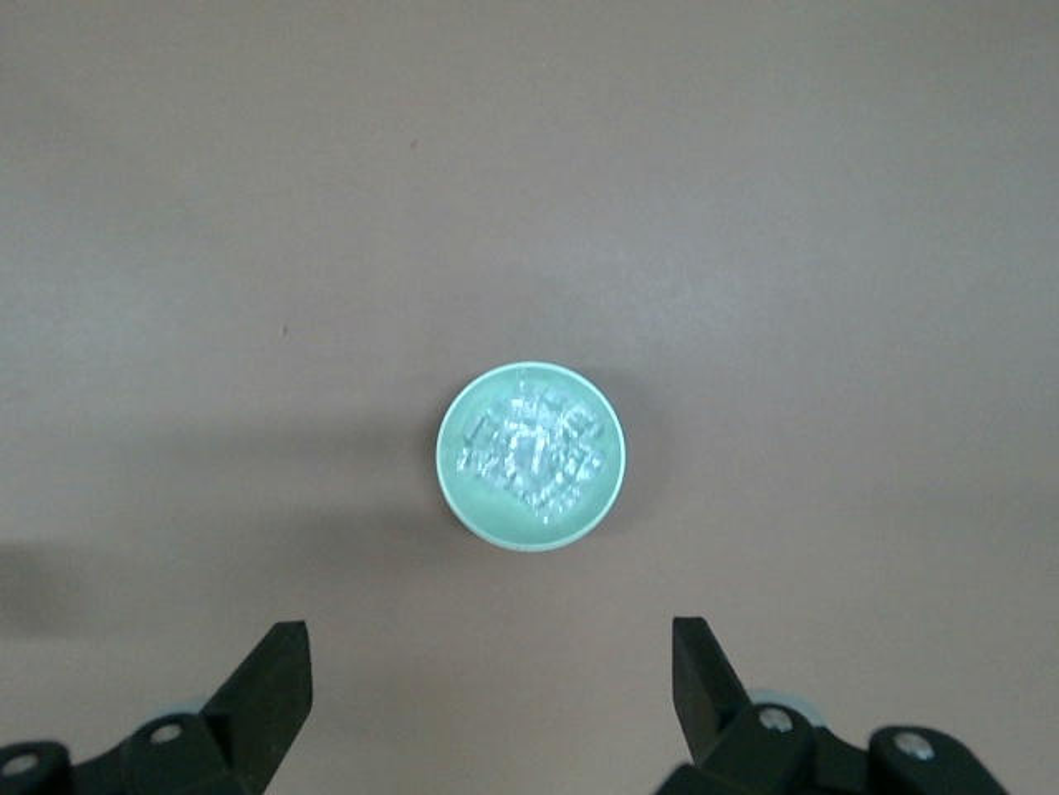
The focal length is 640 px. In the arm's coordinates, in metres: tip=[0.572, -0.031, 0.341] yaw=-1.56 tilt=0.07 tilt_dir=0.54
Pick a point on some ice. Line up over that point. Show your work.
Ice: at (531, 446)
Going straight down, the gripper lands at: (530, 455)
Offset right in the image ~ 0.001 m
Offset up in the image ~ 0.007 m
Image right, in the arm's axes = (cos(yaw), sin(yaw)) = (cos(-1.56), sin(-1.56)) = (0.011, -1.000)
Image up, in the arm's axes = (-sin(yaw), cos(yaw)) = (1.000, 0.011)
Move = offset right * image right + offset up * image up = 0.001 * (0.011, -1.000) + 0.007 * (1.000, 0.011) = (0.007, -0.001) m
New position = tip + move = (0.572, -0.031) + (0.007, -0.001) = (0.579, -0.032) m
Length of the move = sqrt(0.007**2 + (-0.001)**2) = 0.007 m
Lined up before the move (within 0.02 m)? 0.007 < 0.02, so yes
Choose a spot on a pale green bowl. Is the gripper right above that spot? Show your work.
Pale green bowl: at (493, 514)
Going straight down, the gripper lands at: (530, 455)
Offset right in the image ~ -0.027 m
Offset up in the image ~ -0.043 m
Image right, in the arm's axes = (cos(yaw), sin(yaw)) = (cos(-1.56), sin(-1.56)) = (0.011, -1.000)
Image up, in the arm's axes = (-sin(yaw), cos(yaw)) = (1.000, 0.011)
Move = offset right * image right + offset up * image up = -0.027 * (0.011, -1.000) + (-0.043) * (1.000, 0.011) = (-0.043, 0.027) m
New position = tip + move = (0.572, -0.031) + (-0.043, 0.027) = (0.529, -0.004) m
Length of the move = sqrt((-0.043)**2 + 0.027**2) = 0.051 m
Lined up (within 0.02 m)? 0.051 >= 0.02, so no
